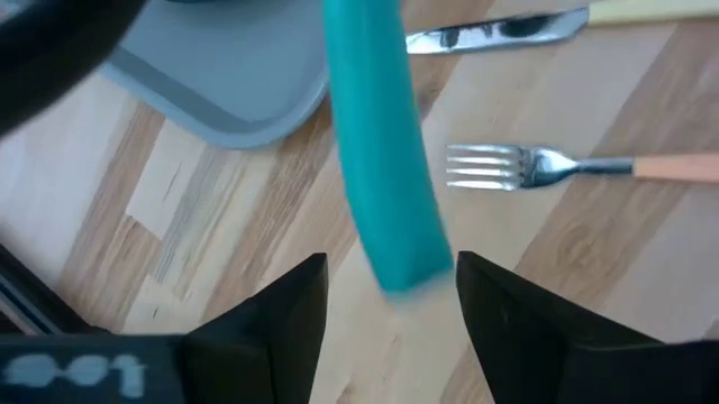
- side-to-side offset of the knife at (518,31) from fingertips
Give it in cm.
- Around 7.7 cm right.
- Gripper-to-peach handle at (692,167) alignment offset, please. Give it in cm.
- Just 15.5 cm right and 1.2 cm up.
- how far ahead of the gripper tips is the knife at (518,31) along its axis
Give it in cm.
- That'd be 12.7 cm.
- Ignoring left-right and up-down, how far ahead of the fingers along the gripper's pointing direction is the peach handle at (692,167) in cm?
- Still 8.0 cm.
